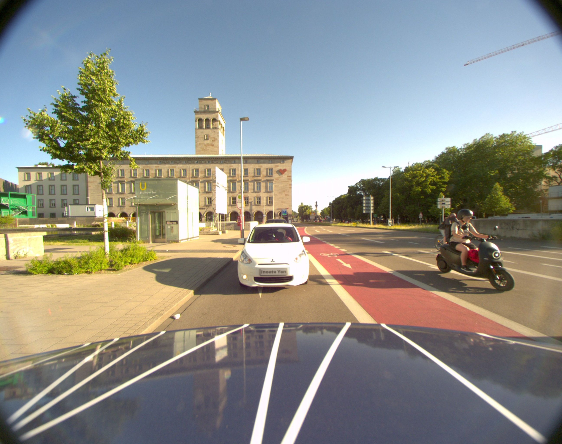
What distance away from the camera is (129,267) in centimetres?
644

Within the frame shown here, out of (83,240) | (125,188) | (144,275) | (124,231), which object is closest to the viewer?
(144,275)

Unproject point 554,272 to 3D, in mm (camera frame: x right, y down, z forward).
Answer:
(7374, 1309, 5345)

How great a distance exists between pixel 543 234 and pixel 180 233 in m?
20.4

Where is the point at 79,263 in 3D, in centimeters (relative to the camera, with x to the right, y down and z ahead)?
(-589, 113, 574)

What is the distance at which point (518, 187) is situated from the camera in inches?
2016

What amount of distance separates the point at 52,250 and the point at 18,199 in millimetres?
63634

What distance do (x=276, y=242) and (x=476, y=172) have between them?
7122cm

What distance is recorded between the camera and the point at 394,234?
57.2ft

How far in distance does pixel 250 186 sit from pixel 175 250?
48357 mm

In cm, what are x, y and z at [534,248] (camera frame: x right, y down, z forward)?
(1153, 109, 903)

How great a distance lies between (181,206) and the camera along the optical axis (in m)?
13.4

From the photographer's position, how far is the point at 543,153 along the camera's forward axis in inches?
2048

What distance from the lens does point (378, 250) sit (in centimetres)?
991

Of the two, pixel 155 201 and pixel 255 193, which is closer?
pixel 155 201

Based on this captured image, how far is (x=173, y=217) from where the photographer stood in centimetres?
1294

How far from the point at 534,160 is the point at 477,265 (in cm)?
8388

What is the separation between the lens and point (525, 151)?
5130cm

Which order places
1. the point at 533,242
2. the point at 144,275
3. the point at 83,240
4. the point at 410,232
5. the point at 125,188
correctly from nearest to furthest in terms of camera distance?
the point at 144,275 → the point at 533,242 → the point at 83,240 → the point at 410,232 → the point at 125,188

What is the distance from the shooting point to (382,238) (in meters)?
15.1

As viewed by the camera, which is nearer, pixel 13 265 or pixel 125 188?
pixel 13 265

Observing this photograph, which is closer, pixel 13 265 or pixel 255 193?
pixel 13 265

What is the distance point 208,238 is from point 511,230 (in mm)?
20638
